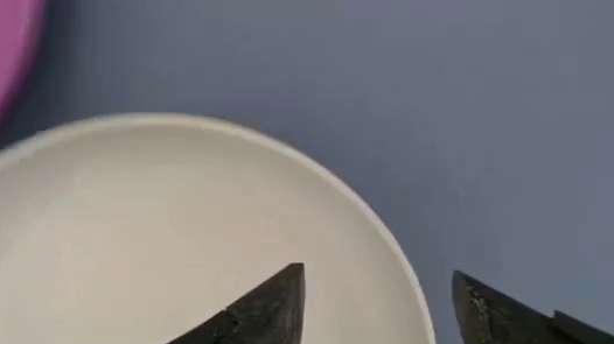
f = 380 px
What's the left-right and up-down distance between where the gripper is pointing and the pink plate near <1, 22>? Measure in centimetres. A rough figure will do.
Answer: left: 14 cm; up: 7 cm
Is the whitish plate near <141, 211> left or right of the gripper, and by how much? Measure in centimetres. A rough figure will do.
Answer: left: 9 cm
